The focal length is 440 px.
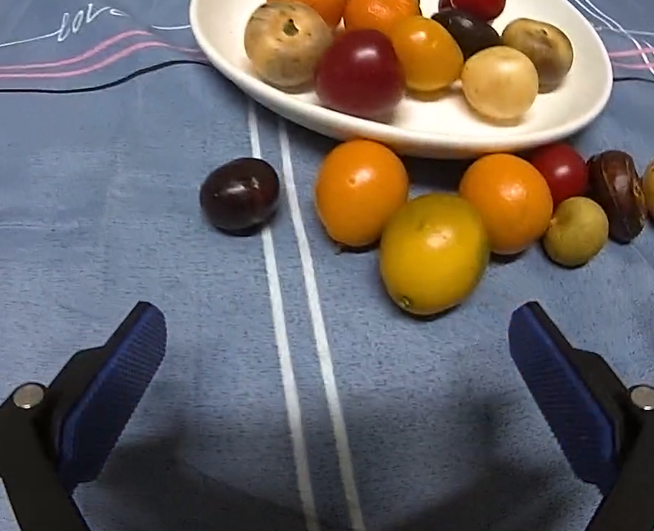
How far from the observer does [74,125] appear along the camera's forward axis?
0.19 meters

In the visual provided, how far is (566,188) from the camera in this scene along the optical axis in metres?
0.17

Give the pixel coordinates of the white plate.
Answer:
(221, 41)

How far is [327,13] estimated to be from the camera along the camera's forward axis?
20.8cm

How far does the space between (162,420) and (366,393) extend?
67mm

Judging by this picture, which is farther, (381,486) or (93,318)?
(93,318)

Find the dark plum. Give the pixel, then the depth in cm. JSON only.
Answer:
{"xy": [239, 195], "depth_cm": 15.6}

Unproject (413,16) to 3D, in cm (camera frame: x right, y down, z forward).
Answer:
(4.7, -13.2, 20.6)

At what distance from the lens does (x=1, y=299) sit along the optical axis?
0.14m

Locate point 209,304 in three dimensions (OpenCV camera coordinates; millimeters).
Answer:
(-42, 15, 154)

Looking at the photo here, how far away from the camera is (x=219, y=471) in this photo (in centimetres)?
12.5

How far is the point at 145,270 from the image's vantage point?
6.22 inches

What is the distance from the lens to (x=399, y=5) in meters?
0.20

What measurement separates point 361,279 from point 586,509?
12.1 centimetres

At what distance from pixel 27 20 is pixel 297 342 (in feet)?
1.08

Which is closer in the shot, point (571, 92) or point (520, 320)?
point (520, 320)

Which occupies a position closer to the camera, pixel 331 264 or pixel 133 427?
pixel 133 427

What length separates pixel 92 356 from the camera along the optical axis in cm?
8.7

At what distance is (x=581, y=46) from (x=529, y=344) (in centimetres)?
22.5
